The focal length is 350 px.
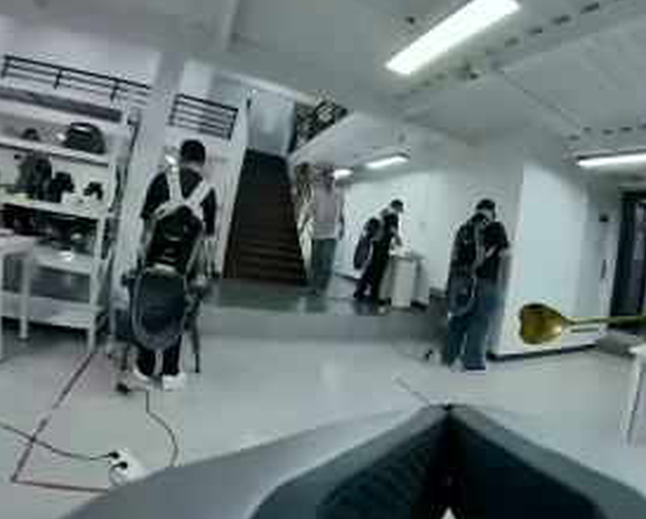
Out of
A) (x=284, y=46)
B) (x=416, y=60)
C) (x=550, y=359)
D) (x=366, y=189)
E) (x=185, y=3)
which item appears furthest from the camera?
(x=366, y=189)

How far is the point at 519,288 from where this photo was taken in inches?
146.86

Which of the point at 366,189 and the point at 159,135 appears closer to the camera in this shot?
the point at 159,135

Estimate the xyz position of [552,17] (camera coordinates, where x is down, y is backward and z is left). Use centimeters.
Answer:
(-170.9, -178.4, -147.0)

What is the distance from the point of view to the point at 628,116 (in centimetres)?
262.5

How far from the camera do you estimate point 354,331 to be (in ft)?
13.866

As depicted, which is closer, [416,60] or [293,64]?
[416,60]

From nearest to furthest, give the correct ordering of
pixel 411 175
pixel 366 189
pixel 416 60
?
pixel 416 60 → pixel 411 175 → pixel 366 189

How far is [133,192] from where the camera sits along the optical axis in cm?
330.6

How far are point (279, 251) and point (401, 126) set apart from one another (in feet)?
9.563

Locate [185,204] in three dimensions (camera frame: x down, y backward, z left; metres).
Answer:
(-0.321, -2.198, 0.835)

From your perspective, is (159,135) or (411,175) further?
(411,175)

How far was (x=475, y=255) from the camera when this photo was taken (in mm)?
3411

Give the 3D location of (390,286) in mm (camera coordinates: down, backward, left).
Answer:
(398, -5087, -946)

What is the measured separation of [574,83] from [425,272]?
324.2cm

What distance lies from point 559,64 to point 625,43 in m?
0.632

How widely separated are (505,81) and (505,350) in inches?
118.65

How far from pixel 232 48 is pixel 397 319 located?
140.43 inches

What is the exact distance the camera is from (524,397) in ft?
8.895

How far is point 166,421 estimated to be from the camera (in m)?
2.018

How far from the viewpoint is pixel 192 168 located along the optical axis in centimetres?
235.6

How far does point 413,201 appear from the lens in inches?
211.79

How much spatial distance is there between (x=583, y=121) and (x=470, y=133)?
1.510 meters
